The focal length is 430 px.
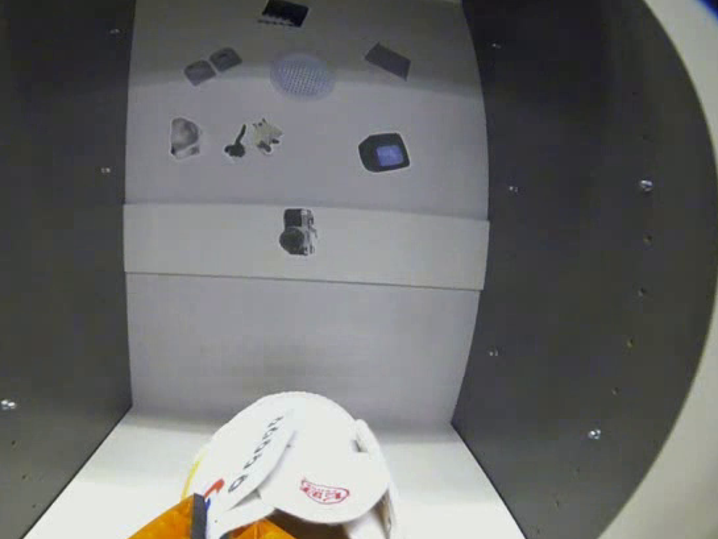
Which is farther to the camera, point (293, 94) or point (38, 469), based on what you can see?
point (293, 94)

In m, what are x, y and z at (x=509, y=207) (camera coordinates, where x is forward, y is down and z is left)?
(0.369, -0.064, -0.137)

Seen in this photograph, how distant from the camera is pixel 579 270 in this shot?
0.876ft

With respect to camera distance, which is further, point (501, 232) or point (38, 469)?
point (501, 232)

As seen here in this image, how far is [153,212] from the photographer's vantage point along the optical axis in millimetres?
361

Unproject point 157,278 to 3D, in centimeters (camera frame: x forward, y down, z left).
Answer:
(36.7, 0.7, 18.4)

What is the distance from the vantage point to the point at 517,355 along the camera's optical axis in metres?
0.336

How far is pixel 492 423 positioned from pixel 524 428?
2.16 inches

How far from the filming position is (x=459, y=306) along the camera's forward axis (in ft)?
1.366

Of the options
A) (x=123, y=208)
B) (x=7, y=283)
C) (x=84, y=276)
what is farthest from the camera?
(x=123, y=208)

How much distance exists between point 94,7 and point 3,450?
1.317 feet

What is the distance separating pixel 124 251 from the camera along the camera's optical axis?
356 millimetres

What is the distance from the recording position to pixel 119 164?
34.0cm

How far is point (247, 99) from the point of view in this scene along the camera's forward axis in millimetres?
372

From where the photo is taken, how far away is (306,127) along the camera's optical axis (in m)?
0.383

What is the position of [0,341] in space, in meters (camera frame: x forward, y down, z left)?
(0.172, 0.042, 0.191)

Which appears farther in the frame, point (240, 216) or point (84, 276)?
point (240, 216)

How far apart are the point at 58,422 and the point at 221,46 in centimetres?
41.5

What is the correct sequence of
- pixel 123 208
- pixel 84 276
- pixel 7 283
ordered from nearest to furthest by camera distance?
pixel 7 283 → pixel 84 276 → pixel 123 208

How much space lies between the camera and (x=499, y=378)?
357 millimetres

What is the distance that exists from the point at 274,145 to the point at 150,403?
12.51 inches

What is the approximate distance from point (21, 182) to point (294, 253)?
240 millimetres

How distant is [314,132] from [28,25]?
0.862 feet
